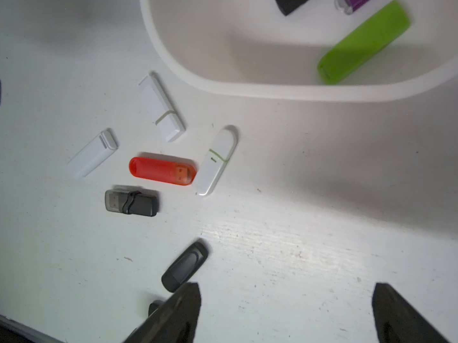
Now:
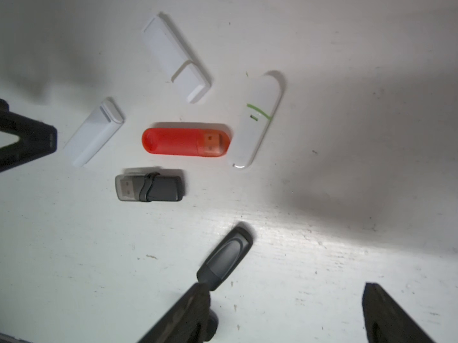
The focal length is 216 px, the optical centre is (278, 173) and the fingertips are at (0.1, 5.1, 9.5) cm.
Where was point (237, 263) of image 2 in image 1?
[194, 271]
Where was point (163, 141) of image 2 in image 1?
[145, 168]
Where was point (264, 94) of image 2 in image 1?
[222, 143]
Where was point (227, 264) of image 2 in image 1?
[186, 272]
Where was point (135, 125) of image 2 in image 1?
[125, 152]
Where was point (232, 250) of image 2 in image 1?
[191, 261]
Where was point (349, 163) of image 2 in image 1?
[283, 202]
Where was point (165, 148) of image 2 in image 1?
[146, 174]
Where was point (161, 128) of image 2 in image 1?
[145, 158]
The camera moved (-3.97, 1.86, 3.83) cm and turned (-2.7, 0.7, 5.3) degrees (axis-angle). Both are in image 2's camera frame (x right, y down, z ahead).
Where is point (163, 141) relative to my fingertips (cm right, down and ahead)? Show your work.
Same point in image 1: (145, 168)
Lens distortion: small
Without the rotation = (145, 168) rotated by (2.7, -0.7, -5.3) degrees = (141, 170)
Disparity in y = 170 - 141 = 29 px
Pixels from centre = 170 - 173 = -3 px
Depth = (focal length * move down - pixels from centre * move ahead) / disparity = (216 * 1.86 - (-3) * 3.83) / 29 = (401.76 - (-11.49)) / 29 = 413.25 / 29 = 14.2 cm
Right of the camera ≈ -7.6 cm
Down from the camera ≈ -1.9 cm
From the fingertips = (right, down, depth) - fingertips = (-7.6, -1.9, 14.2) - (0.1, 5.1, 9.5) = (-7.7, -7.0, 4.7) cm
If I closed now, would that point be between the fingertips? no
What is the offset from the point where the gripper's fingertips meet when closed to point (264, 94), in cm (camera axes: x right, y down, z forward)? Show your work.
Same point in image 1: (222, 143)
Lens distortion: small
Without the rotation = (222, 143) rotated by (2.7, -0.7, -5.3) degrees = (216, 138)
Disparity in x = 216 - 264 = -48 px
Pixels from centre = 216 - 278 = -62 px
Depth = (focal length * move right - pixels from centre * move ahead) / disparity = (216 * (-3.97) - (-62) * 3.83) / (-48) = (-857.52 - (-237.46)) / (-48) = -620.06 / (-48) = 12.9 cm
Right of the camera ≈ -0.8 cm
Down from the camera ≈ -4.4 cm
From the fingertips = (right, down, depth) - fingertips = (-0.8, -4.4, 12.9) - (0.1, 5.1, 9.5) = (-0.9, -9.5, 3.4) cm
If I closed now, would that point be between the fingertips? no
